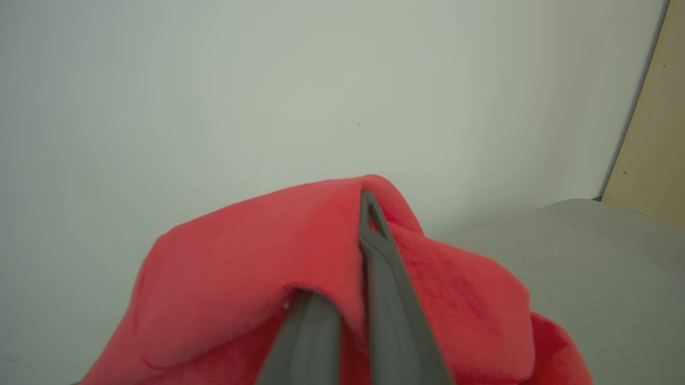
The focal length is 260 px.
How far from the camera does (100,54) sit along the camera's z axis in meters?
0.35

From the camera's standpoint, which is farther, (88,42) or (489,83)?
(489,83)

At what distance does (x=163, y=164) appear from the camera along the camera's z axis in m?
0.41

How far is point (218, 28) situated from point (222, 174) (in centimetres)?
22.1

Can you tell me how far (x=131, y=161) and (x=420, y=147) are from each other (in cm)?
54.2

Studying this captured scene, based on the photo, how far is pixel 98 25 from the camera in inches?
13.34

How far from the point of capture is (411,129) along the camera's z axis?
1.877 ft

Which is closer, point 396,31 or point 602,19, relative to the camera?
point 396,31

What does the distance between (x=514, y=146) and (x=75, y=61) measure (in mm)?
907

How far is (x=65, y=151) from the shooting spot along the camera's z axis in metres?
0.37

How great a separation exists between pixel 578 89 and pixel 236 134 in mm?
893

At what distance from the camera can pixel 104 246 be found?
0.41 metres

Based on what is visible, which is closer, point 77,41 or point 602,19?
point 77,41

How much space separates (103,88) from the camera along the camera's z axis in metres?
0.37

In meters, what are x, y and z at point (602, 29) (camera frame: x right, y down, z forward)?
(0.678, -0.423, 0.652)

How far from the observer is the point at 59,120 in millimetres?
357

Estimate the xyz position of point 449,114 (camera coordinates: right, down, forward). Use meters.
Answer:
(0.243, -0.174, 0.599)
